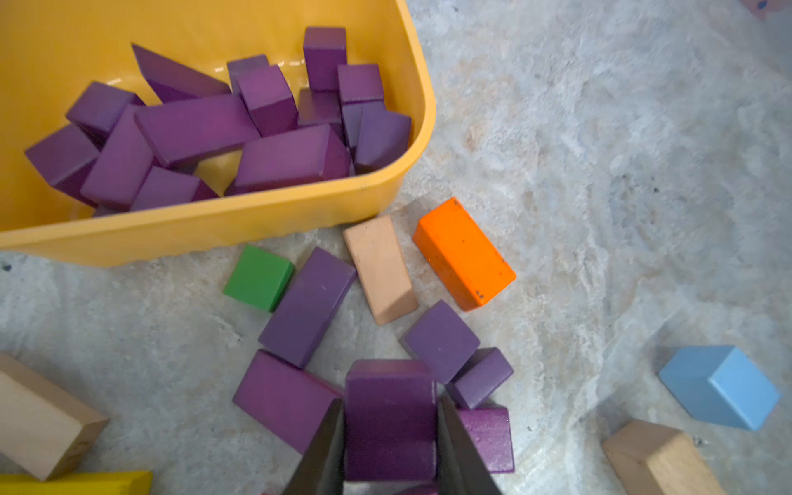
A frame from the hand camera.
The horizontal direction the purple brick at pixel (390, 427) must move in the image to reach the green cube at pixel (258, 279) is left.
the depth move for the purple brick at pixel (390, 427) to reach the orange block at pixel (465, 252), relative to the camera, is farther
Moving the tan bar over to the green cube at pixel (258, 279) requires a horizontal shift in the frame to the left.
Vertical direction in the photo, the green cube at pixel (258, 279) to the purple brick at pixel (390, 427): down.
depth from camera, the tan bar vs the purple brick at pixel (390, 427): farther
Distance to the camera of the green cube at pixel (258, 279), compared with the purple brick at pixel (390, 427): farther.
